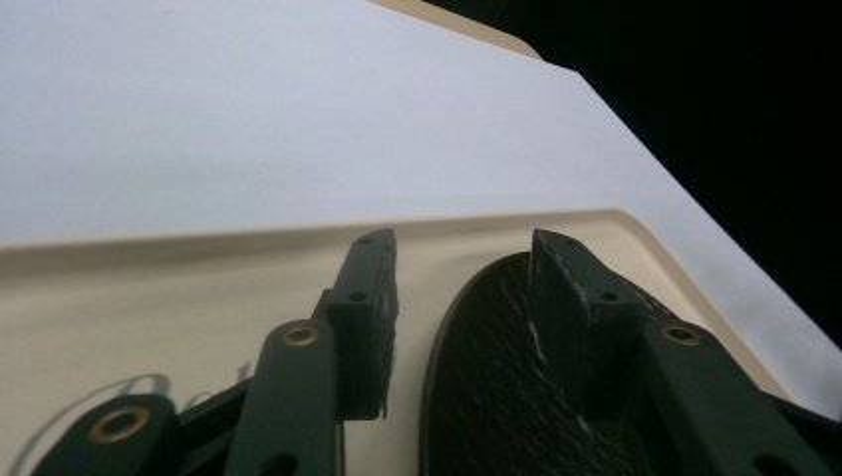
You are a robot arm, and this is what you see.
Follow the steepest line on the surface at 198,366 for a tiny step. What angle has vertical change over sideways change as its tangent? about 1°
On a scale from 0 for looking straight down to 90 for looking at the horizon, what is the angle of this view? about 50°
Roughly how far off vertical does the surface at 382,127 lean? about 90°
